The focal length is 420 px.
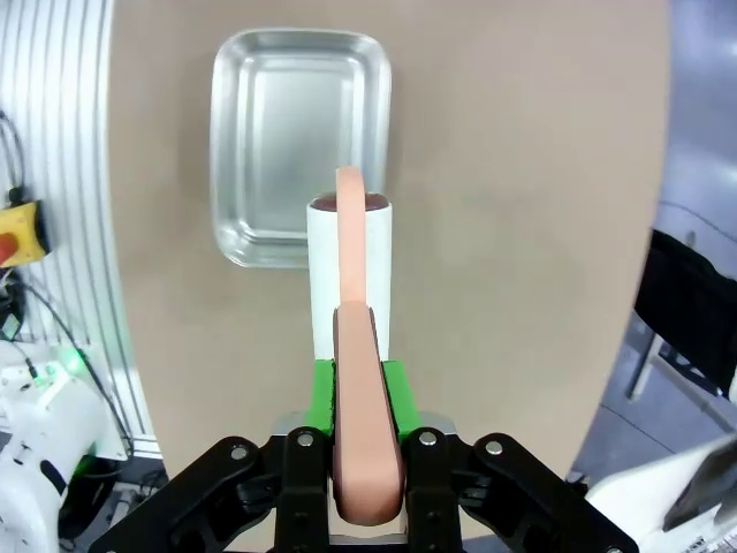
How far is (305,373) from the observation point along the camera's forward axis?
430mm

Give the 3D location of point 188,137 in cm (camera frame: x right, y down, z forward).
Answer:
(-15.9, -12.8, 32.9)

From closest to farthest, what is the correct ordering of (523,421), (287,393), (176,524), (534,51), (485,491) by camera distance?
(176,524)
(485,491)
(534,51)
(287,393)
(523,421)

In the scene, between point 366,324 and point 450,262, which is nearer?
point 366,324

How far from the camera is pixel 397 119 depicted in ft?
1.152

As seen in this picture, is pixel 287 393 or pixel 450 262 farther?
pixel 287 393

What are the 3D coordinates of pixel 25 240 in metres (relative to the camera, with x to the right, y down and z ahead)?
(-0.449, -0.057, 0.412)

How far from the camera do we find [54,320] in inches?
20.05

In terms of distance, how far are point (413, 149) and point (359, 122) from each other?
0.181 ft

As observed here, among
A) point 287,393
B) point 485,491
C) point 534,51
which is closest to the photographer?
point 485,491

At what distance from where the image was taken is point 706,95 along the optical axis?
46.17 inches

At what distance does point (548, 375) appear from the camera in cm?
48.1

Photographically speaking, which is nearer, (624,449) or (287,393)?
(287,393)

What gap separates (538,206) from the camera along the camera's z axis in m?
0.397

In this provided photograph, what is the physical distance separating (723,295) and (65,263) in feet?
4.130

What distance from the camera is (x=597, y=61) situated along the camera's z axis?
0.347 metres

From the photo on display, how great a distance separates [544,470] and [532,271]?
1.172 ft

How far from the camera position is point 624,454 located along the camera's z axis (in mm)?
1909

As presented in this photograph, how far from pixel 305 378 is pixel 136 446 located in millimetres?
428

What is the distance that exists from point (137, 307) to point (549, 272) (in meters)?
0.434

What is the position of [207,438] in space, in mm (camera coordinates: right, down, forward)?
(-192, 183, 448)

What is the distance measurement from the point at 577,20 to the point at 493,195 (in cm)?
21.3

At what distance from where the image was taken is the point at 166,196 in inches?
13.53
